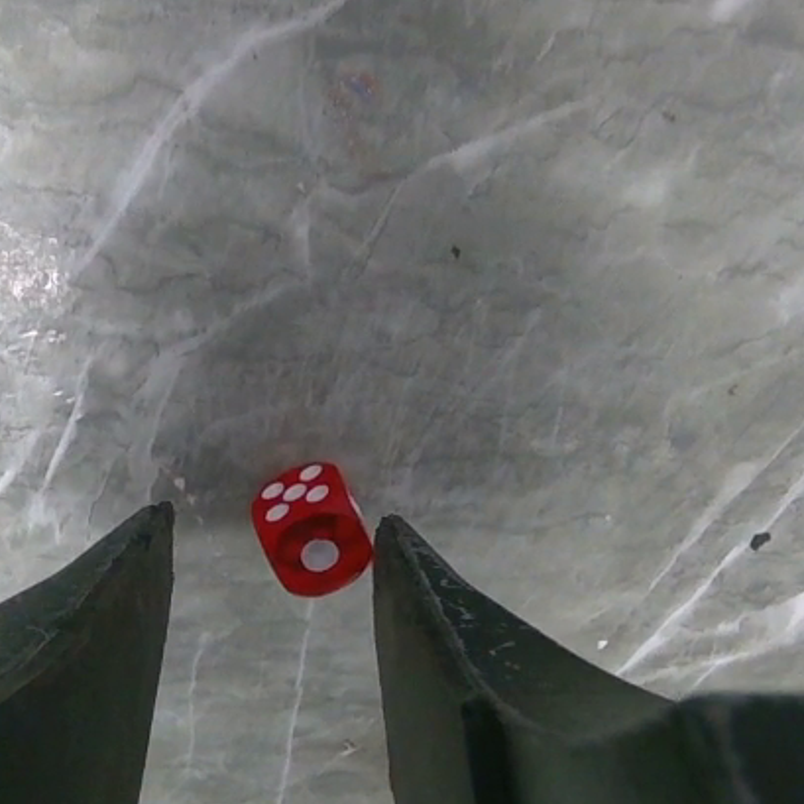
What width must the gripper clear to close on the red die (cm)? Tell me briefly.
In reality, the red die is 1.7 cm wide.

